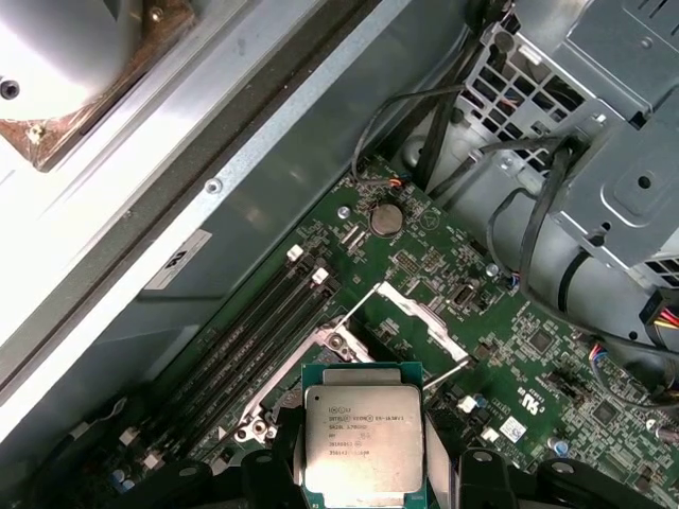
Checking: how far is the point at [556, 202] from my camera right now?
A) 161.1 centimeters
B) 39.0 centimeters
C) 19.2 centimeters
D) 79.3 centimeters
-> C
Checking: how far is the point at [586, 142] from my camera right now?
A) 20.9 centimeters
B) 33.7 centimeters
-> A
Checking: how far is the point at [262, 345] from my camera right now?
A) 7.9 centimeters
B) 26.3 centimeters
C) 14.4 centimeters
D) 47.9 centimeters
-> B
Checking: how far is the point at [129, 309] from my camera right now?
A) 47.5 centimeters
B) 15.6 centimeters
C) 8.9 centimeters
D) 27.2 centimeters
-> B
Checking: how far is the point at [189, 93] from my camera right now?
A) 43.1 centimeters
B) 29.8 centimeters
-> B
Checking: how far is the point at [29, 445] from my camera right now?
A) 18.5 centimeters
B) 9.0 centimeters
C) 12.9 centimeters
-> A
